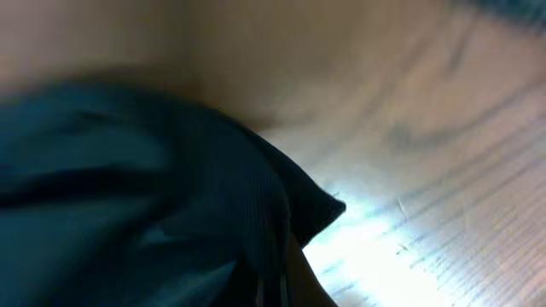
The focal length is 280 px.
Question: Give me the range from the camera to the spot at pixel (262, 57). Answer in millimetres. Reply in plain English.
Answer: Relative to the camera, the spot at pixel (262, 57) sits at a depth of 164 mm.

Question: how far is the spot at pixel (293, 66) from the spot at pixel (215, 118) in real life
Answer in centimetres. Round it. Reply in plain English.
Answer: The spot at pixel (215, 118) and the spot at pixel (293, 66) sit about 6 cm from each other.

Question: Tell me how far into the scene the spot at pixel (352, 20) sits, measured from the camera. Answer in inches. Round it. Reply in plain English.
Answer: The spot at pixel (352, 20) sits 6 in from the camera.

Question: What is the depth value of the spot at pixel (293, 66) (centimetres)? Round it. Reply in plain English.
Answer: The spot at pixel (293, 66) sits 17 cm from the camera.

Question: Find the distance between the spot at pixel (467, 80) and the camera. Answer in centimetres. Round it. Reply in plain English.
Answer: The spot at pixel (467, 80) is at a depth of 17 cm.

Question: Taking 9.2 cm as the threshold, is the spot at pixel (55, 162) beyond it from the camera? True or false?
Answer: True

